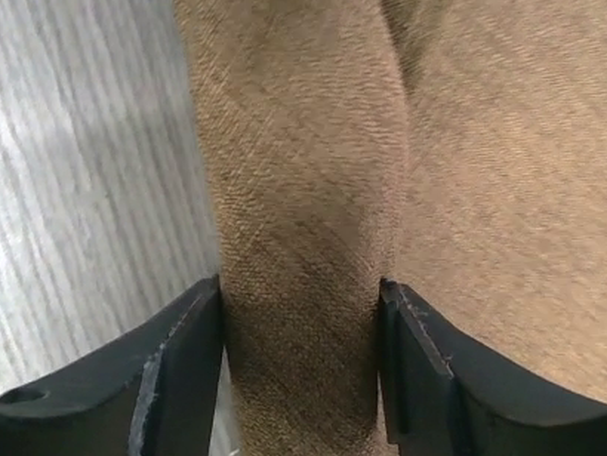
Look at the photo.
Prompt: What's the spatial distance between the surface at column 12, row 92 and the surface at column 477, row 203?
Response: 5.0 inches

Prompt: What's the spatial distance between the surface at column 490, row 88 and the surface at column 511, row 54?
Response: 0.5 inches

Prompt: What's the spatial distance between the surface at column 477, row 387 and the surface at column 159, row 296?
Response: 3.6 inches

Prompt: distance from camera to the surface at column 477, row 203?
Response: 6.8 inches

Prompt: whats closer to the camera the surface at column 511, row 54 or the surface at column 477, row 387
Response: the surface at column 477, row 387

